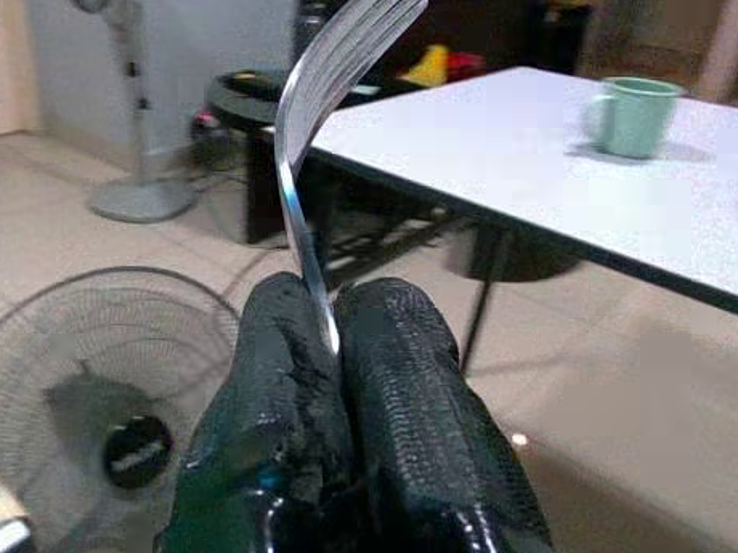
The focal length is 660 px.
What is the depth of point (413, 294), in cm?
8.8
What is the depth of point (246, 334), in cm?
7.8
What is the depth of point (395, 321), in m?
0.08
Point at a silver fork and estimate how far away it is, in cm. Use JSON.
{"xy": [389, 4], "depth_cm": 12.0}
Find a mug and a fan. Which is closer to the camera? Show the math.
Mug: pixel (628, 116), depth ≈ 68.6 cm
Fan: pixel (100, 472), depth ≈ 76.3 cm
Depths: 68.6 < 76.3
Answer: mug
